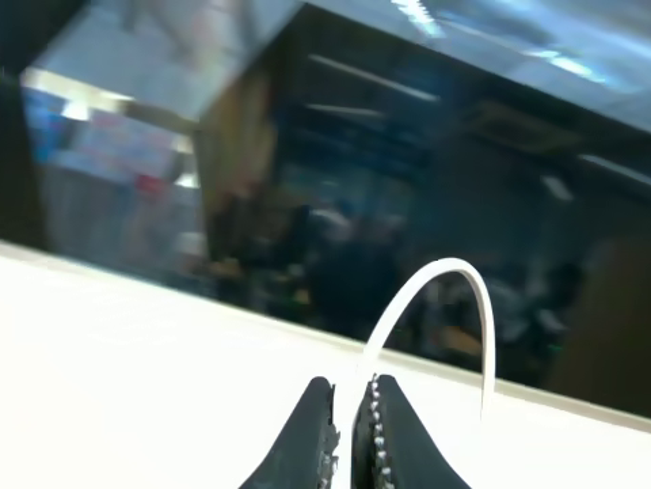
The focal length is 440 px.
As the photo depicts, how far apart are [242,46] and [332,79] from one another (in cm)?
12.1

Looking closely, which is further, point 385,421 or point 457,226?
point 457,226

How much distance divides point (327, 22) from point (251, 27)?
0.097m

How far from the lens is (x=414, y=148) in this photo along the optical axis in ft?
1.961

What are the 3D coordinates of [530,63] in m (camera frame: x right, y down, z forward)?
(0.283, -0.249, 0.584)

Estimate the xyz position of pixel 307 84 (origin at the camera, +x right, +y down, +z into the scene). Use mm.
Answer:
(-23, -208, 577)

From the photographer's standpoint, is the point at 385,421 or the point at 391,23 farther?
the point at 391,23

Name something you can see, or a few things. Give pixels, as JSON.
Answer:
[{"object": "white cable", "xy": [452, 265]}]

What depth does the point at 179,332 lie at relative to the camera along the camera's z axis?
59.1 centimetres

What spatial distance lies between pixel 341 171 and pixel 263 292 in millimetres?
196

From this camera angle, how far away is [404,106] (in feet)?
1.930

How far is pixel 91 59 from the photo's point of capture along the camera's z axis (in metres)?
0.557

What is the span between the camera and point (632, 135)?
0.609m

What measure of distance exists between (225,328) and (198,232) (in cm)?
13.2

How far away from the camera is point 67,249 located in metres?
0.586

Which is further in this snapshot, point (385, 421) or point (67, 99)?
point (67, 99)

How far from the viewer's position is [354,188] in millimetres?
601

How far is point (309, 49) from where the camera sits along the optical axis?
57.0 cm
